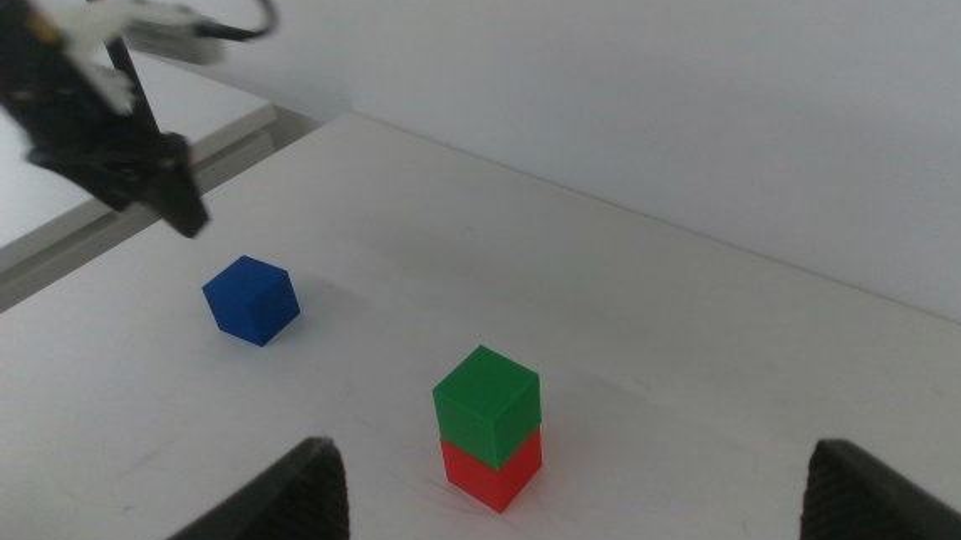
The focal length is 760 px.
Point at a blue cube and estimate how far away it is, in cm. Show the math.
Pixel: (247, 292)
Edge pixels: (228, 268), (277, 332)
Span in the image = √((277 - 228)² + (332 - 268)²) = 81 px
True span ≈ 6.8 cm
Depth = focal length × true span / span in the image = 760 × 6.8 / 81 = 63.8 cm
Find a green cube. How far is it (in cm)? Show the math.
Pixel: (487, 396)
Edge pixels: (454, 443), (522, 367)
Span in the image = √((522 - 454)² + (443 - 367)²) = 102 px
True span ≈ 7.0 cm
Depth = focal length × true span / span in the image = 760 × 7.0 / 102 = 52.2 cm
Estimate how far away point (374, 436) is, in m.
0.58
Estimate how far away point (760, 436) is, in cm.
57.9
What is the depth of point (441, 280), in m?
0.70
